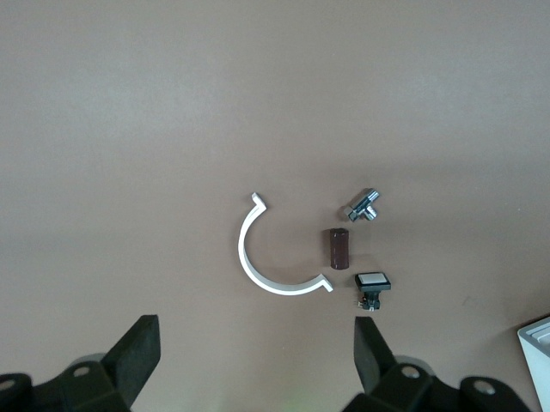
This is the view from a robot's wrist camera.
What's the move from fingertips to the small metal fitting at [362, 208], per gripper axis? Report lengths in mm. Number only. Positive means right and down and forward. 139, -34, 351
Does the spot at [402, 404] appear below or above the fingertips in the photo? below
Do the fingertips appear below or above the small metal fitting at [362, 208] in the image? below
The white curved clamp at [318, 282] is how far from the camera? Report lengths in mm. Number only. 535
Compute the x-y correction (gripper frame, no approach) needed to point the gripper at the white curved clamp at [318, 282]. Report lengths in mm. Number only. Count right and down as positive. 75, 88
